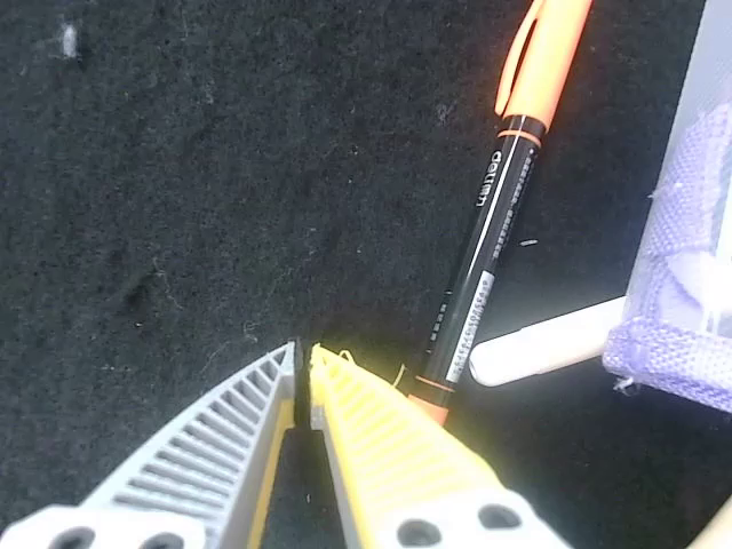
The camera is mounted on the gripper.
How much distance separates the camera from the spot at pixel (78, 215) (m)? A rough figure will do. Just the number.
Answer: 0.14
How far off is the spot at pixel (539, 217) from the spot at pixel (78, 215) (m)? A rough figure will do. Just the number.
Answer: 0.13
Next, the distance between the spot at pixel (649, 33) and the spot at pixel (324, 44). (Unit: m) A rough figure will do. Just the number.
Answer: 0.09
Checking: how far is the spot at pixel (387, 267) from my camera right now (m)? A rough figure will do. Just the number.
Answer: 0.14
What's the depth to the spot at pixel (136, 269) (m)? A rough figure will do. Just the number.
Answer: 0.14
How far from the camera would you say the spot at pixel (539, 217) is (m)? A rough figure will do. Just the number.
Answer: 0.14
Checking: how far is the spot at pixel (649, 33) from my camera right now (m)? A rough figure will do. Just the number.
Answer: 0.15
